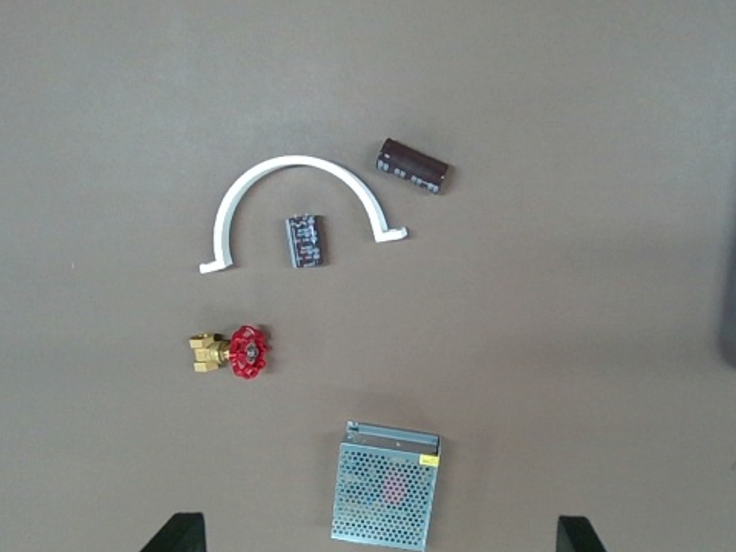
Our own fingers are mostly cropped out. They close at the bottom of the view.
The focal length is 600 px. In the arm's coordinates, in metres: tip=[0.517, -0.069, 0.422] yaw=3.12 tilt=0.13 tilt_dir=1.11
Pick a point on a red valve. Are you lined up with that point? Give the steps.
Red valve: pixel (237, 351)
Going straight down, the gripper lands at: (431, 297)
Error right in the picture ≈ -0.186 m
Error up in the picture ≈ -0.044 m
Picture right, in the arm's axes = (cos(yaw), sin(yaw)) = (cos(3.12), sin(3.12)) = (-1.000, 0.022)
Picture up, in the arm's axes = (-sin(yaw), cos(yaw)) = (-0.022, -1.000)
Move = error right × picture right + error up × picture up = -0.186 × (-1.000, 0.022) + (-0.044) × (-0.022, -1.000) = (0.187, 0.040) m
New position = tip + move = (0.517, -0.069) + (0.187, 0.040) = (0.704, -0.029) m
Length of the move = √(0.187² + 0.040²) = 0.191 m
Lined up (within 0.02 m)? 0.191 ≥ 0.02, so no
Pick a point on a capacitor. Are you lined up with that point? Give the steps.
Capacitor: pixel (414, 163)
Going straight down, the gripper lands at: (431, 297)
Error right in the picture ≈ -0.013 m
Error up in the picture ≈ 0.127 m
Picture right, in the arm's axes = (cos(yaw), sin(yaw)) = (cos(3.12), sin(3.12)) = (-1.000, 0.022)
Picture up, in the arm's axes = (-sin(yaw), cos(yaw)) = (-0.022, -1.000)
Move = error right × picture right + error up × picture up = -0.013 × (-1.000, 0.022) + 0.127 × (-0.022, -1.000) = (0.010, -0.127) m
New position = tip + move = (0.517, -0.069) + (0.010, -0.127) = (0.527, -0.196) m
Length of the move = √(0.010² + (-0.127)²) = 0.127 m
Lined up (within 0.02 m)? 0.127 ≥ 0.02, so no
